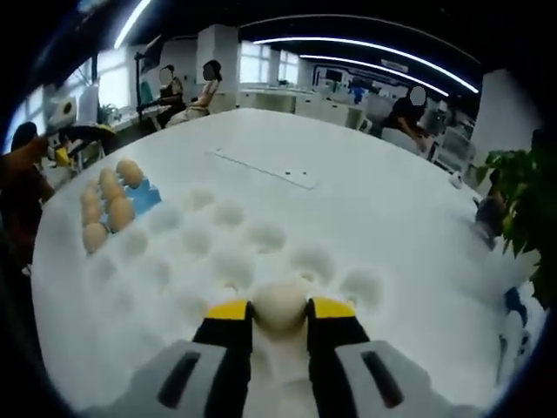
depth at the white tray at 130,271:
12.8 cm.
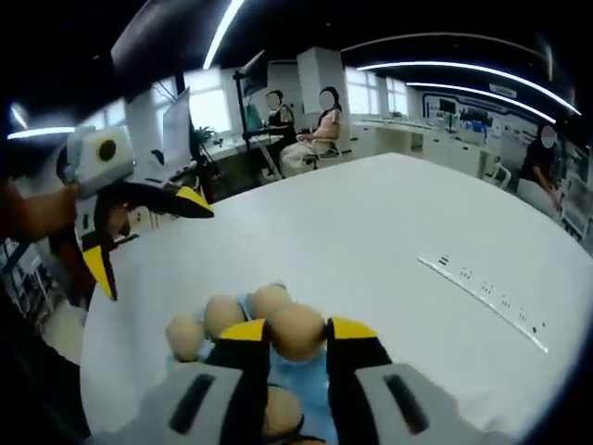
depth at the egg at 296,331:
9.9 cm.
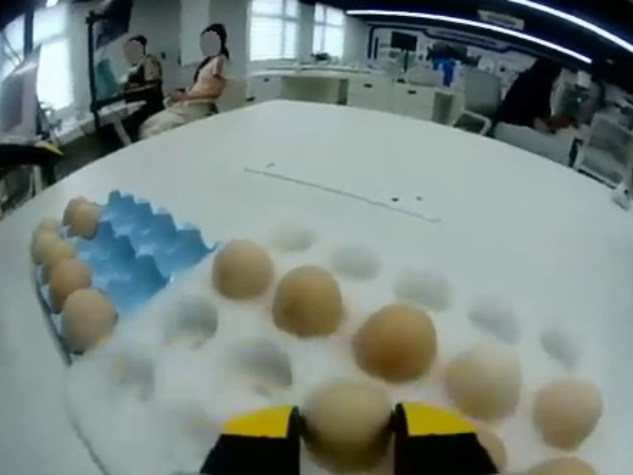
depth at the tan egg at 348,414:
9.2 cm.
